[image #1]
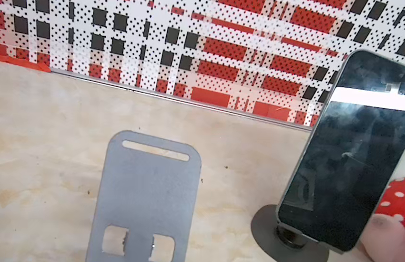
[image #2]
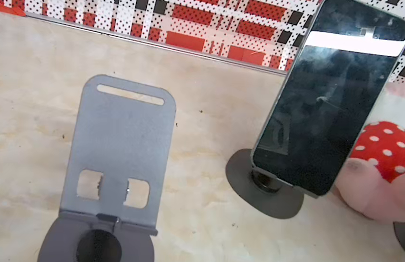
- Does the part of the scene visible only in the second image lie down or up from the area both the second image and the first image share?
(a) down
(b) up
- a
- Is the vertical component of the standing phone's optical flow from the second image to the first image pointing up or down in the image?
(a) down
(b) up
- a
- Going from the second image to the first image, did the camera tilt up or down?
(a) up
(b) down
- a
